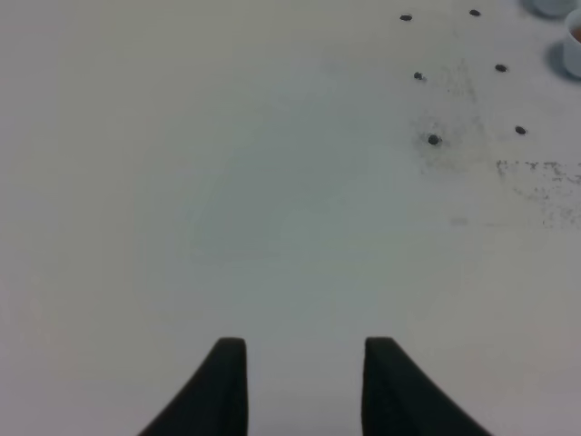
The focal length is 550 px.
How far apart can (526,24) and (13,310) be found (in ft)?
1.628

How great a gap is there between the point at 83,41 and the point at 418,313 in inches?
14.65

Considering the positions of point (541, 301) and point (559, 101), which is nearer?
point (541, 301)

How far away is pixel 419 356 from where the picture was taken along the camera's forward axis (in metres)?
0.335

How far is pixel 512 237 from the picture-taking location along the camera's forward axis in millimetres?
389

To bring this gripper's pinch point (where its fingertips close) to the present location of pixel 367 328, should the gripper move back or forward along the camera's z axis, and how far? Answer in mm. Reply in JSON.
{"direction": "forward", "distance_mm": 221}

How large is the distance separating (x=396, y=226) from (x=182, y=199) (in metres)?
0.154

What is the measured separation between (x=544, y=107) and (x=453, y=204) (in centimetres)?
13.8

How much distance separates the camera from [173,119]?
442mm

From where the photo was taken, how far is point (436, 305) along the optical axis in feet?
1.167

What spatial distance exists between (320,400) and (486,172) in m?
0.218

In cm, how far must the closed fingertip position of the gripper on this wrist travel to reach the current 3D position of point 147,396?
22.3

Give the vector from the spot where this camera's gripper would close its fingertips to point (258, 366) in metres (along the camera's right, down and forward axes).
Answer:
(-0.026, 0.056, 0.205)

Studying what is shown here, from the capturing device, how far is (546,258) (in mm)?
380

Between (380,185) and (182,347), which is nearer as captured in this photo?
(182,347)

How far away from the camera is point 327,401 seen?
1.043 feet

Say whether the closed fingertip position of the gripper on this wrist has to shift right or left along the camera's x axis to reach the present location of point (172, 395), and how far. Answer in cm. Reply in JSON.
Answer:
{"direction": "left", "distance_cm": 7.4}

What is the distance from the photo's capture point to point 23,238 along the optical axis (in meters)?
0.375

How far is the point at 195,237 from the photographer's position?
38.0 cm

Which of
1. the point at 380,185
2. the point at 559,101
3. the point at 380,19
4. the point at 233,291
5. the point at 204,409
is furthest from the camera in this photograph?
the point at 380,19

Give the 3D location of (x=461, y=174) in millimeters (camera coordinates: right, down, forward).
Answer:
(126, -35, 420)

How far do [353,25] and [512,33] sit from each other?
14.8 centimetres

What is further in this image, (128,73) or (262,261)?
(128,73)

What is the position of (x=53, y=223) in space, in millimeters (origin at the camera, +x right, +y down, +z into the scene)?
(-167, 2, 383)

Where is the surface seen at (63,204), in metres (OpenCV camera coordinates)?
(-0.164, -0.012, 0.392)

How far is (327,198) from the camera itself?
1.321ft

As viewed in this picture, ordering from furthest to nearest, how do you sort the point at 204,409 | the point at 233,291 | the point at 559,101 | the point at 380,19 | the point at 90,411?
the point at 380,19 > the point at 559,101 > the point at 233,291 > the point at 90,411 > the point at 204,409
